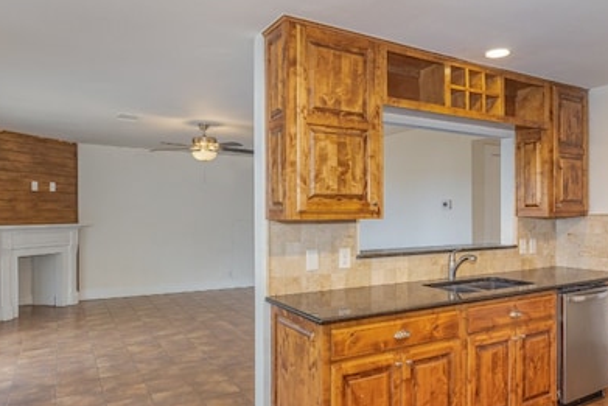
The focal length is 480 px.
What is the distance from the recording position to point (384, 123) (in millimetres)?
3097

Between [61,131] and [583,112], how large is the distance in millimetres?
6209

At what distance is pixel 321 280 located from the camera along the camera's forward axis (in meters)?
2.93

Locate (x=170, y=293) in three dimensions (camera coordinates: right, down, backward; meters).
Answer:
(-2.18, 1.51, -8.27)

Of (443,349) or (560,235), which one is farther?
(560,235)

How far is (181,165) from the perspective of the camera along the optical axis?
27.8 feet

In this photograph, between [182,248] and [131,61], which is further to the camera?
[182,248]

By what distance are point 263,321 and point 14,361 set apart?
3265mm

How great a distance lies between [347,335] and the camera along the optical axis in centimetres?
228

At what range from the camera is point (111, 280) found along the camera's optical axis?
798 cm

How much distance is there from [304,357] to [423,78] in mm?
2042

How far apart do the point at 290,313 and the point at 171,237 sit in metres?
6.22

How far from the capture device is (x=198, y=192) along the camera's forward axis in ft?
28.3

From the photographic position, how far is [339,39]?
2.71 meters

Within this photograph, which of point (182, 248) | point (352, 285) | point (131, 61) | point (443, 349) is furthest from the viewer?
point (182, 248)

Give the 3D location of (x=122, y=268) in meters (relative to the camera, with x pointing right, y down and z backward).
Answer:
(-2.87, 1.06, -8.06)

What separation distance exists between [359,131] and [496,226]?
209 centimetres

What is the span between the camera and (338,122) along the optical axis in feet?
8.76

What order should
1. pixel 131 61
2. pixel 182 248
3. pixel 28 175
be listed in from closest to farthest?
pixel 131 61
pixel 28 175
pixel 182 248

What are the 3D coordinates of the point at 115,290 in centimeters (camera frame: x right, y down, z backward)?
(-295, 140, -801)

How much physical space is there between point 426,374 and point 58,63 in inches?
129

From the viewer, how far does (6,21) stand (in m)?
2.90

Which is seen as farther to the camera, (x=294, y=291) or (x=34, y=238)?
(x=34, y=238)
